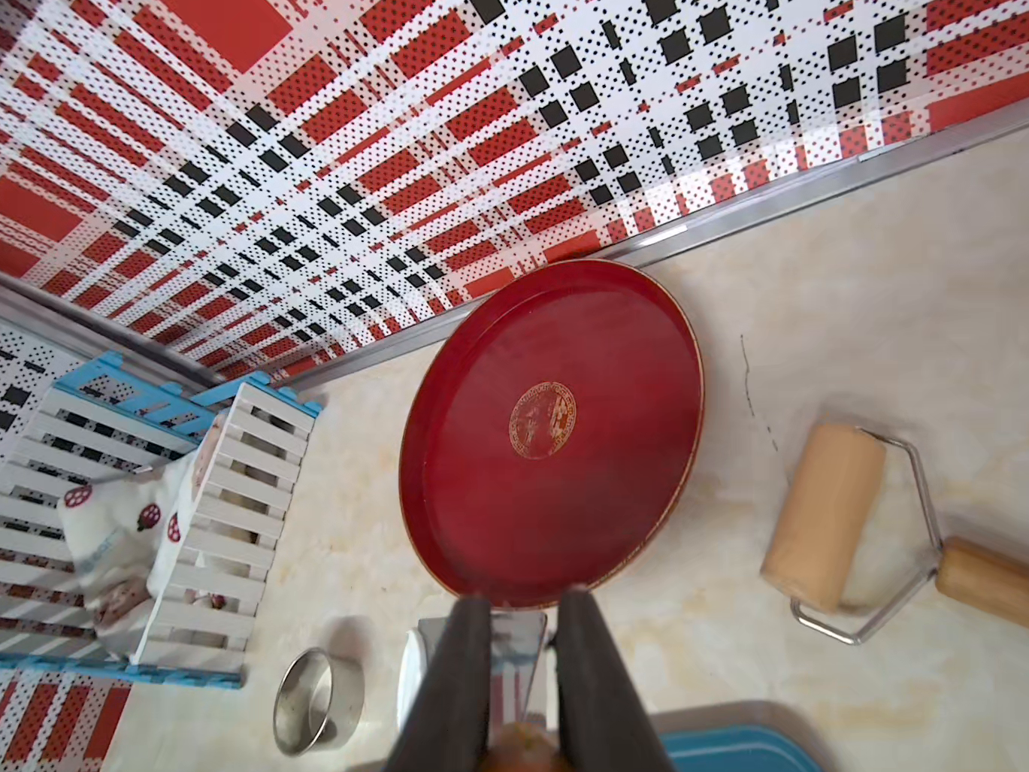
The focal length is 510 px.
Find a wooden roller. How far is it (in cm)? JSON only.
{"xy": [976, 568], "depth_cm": 23.8}
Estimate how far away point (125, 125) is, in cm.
46.3
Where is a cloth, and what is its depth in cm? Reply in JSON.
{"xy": [125, 518], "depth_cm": 64.5}
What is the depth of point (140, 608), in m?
0.593
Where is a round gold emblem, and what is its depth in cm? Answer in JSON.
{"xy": [540, 421], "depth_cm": 45.9}
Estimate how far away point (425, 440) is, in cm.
52.3
